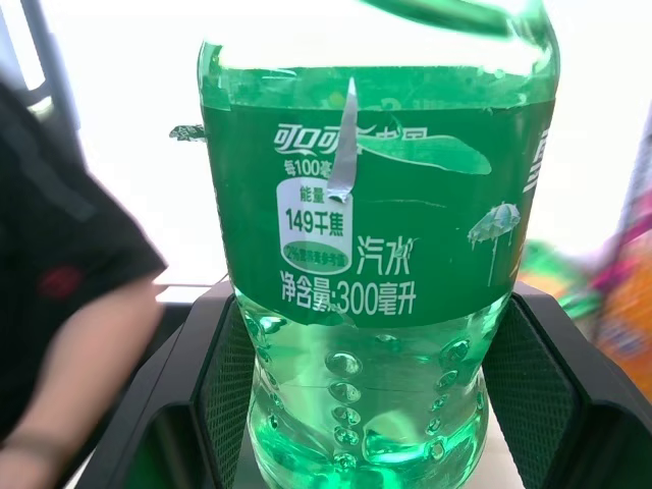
Prompt: From where this photo was taken, how far away is the spot at x=493, y=299? A rough figure will do.
Response: roughly 66 millimeters

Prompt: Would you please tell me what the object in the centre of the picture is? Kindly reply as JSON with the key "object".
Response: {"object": "green plastic soda bottle"}

Prompt: How long would a straight line from the spot at x=278, y=423 to the green soda bottle located at x=367, y=307 be? A rough figure will do.
Response: roughly 38 millimeters

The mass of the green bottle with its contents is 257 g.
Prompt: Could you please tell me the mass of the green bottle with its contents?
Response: 257 g

Prompt: depth check: the green soda bottle located at x=367, y=307 vs the spot at x=117, y=293, which is farther
Response: the spot at x=117, y=293

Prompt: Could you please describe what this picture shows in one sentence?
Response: A green plastic bottle with a torn green label bearing white Chinese text stands between two dark gripper fingers, with a person's arm and a bright, blurry background behind it.

